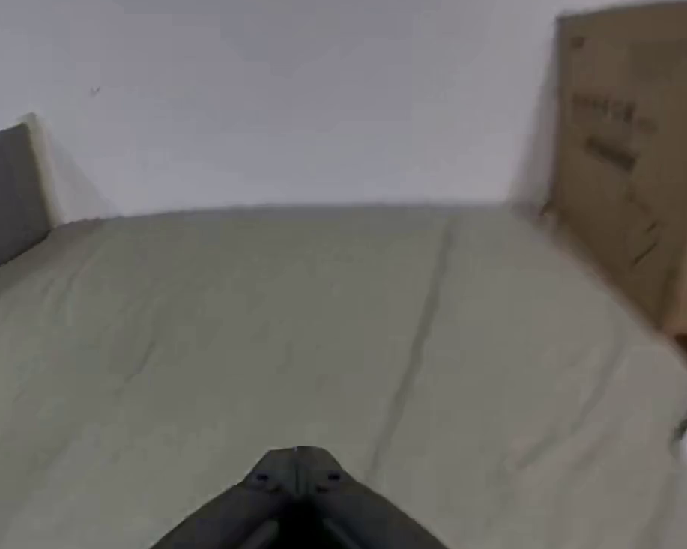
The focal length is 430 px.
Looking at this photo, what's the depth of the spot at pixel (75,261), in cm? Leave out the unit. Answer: 88.6
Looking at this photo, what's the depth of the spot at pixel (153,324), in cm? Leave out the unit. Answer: 63.0
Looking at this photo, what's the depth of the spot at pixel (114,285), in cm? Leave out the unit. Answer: 75.7
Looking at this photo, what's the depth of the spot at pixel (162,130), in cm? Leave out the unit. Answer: 106.6
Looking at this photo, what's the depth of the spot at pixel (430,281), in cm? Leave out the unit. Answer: 72.7
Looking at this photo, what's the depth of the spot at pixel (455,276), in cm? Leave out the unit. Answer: 74.1
